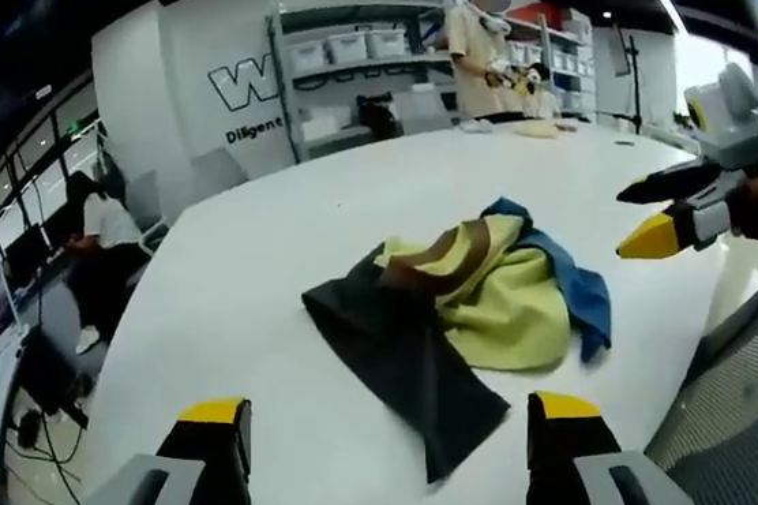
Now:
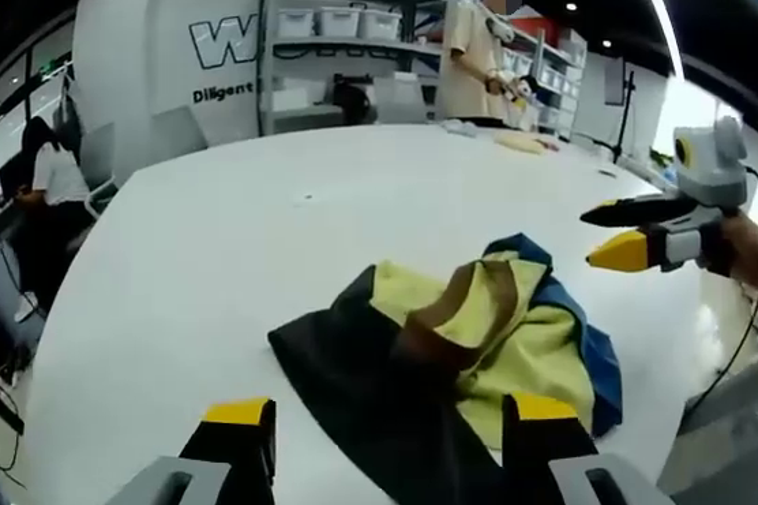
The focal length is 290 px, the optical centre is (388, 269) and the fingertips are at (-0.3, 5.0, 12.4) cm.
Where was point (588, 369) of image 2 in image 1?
[566, 296]
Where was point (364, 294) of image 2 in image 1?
[372, 259]
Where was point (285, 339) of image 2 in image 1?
[314, 298]
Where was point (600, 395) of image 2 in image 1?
[583, 320]
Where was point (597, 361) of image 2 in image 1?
[583, 293]
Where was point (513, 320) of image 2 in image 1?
[488, 258]
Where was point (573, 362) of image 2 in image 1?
[549, 291]
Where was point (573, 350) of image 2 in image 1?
[551, 283]
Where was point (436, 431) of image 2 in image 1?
[422, 348]
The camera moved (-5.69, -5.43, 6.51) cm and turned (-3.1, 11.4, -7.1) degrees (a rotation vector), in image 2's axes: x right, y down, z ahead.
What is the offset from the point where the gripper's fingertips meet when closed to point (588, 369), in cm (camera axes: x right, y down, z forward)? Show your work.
Same point in image 1: (566, 296)
Lens distortion: too large to triangulate
Depth: about 20.6 cm
Right of the camera: about 18.2 cm
Down from the camera: about 9.0 cm
From the fingertips = (right, down, depth) - fingertips = (18.2, 9.0, 20.6) - (-0.3, 5.0, 12.4) = (18.5, 4.0, 8.2) cm
Between the fingers? no
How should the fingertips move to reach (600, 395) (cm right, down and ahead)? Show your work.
Same point in image 1: (583, 320)
Lens distortion: too large to triangulate
Depth: about 18.0 cm
Right of the camera: about 18.1 cm
Down from the camera: about 10.7 cm
From the fingertips = (right, down, depth) - fingertips = (18.1, 10.7, 18.0) - (-0.3, 5.0, 12.4) = (18.4, 5.7, 5.6) cm
Between the fingers? no
